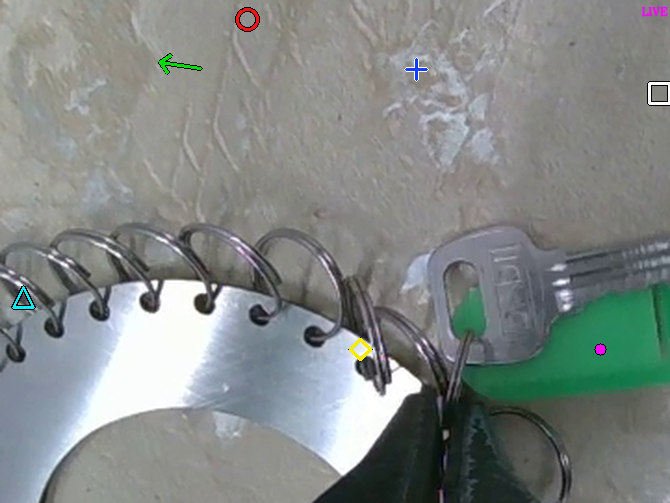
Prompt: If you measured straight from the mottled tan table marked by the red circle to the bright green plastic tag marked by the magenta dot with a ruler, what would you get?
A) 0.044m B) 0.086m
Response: B)

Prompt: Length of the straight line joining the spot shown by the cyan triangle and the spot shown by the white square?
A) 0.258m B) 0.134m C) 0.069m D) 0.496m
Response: B)

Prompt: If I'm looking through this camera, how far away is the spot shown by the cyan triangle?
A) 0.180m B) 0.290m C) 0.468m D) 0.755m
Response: A)

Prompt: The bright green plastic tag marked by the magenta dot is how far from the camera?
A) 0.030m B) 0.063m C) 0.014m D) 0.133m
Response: D)

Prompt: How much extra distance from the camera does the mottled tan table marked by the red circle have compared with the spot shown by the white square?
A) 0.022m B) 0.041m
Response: A)

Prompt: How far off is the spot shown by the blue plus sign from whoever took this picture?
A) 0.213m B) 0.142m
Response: B)

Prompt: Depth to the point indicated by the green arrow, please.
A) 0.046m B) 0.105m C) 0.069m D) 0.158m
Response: D)

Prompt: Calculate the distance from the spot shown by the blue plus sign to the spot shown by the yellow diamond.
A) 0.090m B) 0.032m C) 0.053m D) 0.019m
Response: C)

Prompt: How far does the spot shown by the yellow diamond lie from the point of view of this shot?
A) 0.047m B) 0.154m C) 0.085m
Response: B)

